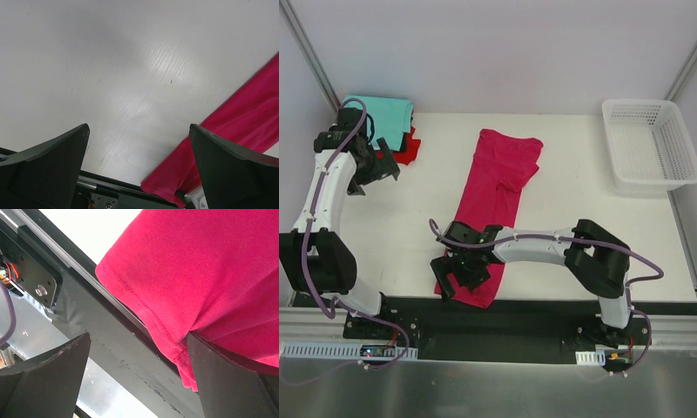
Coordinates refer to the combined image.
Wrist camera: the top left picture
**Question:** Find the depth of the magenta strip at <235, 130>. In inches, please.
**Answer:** 14.5 inches

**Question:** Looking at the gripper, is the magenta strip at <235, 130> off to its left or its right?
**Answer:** Right

